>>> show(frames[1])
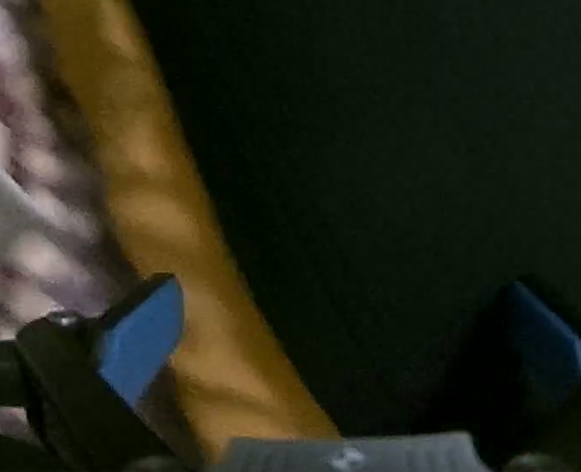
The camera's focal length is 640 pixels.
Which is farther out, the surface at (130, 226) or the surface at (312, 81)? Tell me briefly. I'd go with the surface at (130, 226).
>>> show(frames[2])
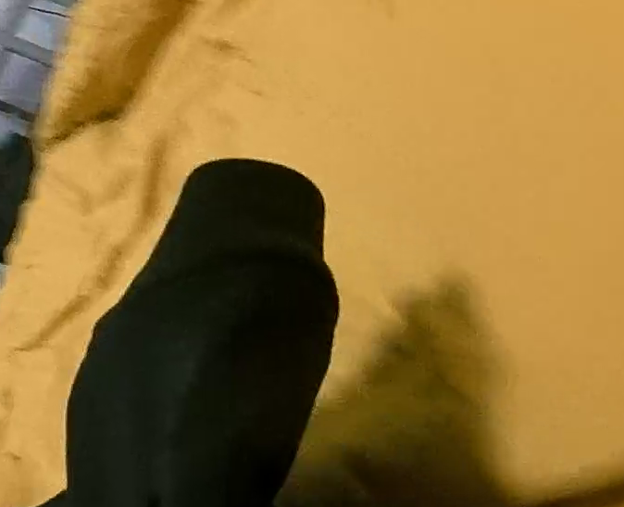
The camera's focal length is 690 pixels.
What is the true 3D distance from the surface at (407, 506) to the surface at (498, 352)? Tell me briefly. Around 5.4 centimetres, point to point.
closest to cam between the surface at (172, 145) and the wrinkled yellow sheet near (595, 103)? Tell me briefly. That's the wrinkled yellow sheet near (595, 103).
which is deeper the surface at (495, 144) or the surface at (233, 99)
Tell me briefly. The surface at (233, 99) sits farther back.
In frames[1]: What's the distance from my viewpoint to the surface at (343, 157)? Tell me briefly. 16.7 centimetres.
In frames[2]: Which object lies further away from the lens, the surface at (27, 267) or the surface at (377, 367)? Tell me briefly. It would be the surface at (27, 267).
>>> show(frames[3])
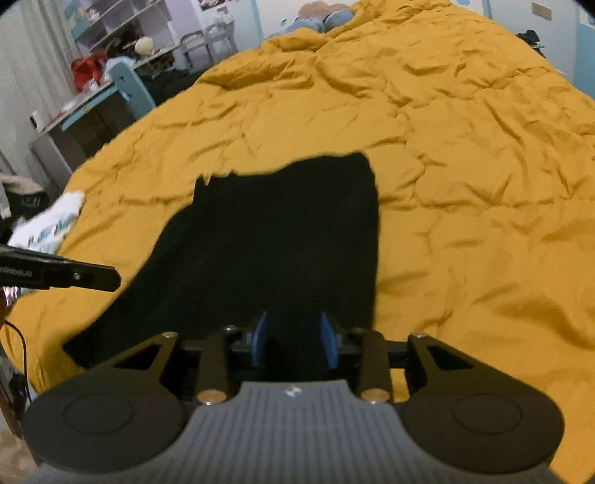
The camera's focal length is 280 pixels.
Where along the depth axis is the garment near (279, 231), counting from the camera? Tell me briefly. Estimated at 29.0 centimetres.
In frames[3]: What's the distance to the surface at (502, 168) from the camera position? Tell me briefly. The camera is 30.5 centimetres from the surface at (502, 168).
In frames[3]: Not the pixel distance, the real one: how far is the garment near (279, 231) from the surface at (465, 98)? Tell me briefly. Roughly 48.9 centimetres in a straight line.
